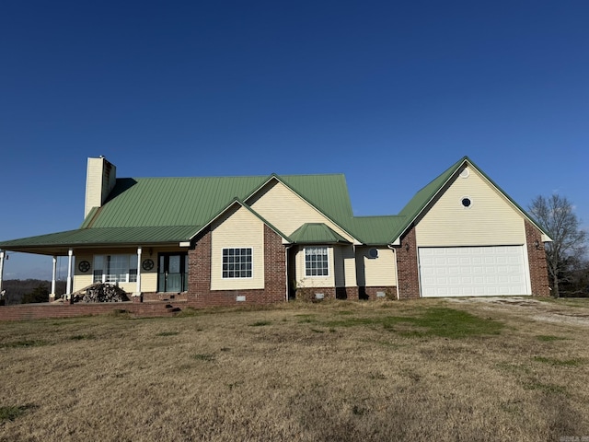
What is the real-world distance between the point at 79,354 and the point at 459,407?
7.18 metres

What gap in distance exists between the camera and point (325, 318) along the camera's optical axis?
1361 centimetres

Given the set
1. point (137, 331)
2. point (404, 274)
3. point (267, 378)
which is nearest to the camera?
point (267, 378)

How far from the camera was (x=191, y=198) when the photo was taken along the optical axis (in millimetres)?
25547

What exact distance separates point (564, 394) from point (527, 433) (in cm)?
161

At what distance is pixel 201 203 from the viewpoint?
82.5ft

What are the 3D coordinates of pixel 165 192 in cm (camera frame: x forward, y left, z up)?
(2597, 849, 184)

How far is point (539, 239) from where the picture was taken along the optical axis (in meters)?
20.7

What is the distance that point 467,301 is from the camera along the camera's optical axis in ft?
59.8

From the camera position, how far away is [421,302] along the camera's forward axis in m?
18.7

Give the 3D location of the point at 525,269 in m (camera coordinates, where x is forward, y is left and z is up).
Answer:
(20.64, -12.08, -2.52)

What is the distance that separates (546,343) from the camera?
8484 millimetres

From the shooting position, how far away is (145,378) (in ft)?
20.2

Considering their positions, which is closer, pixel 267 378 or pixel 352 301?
pixel 267 378

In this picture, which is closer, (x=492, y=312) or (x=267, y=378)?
(x=267, y=378)

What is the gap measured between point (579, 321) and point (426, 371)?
27.8ft

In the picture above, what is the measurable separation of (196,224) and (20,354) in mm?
15303

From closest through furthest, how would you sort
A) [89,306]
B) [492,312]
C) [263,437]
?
1. [263,437]
2. [492,312]
3. [89,306]

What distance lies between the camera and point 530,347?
320 inches

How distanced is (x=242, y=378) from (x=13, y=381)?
11.8 ft

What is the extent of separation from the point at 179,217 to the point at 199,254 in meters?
5.41

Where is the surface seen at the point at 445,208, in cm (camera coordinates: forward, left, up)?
(2127, -814, 67)

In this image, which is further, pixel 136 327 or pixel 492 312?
pixel 492 312
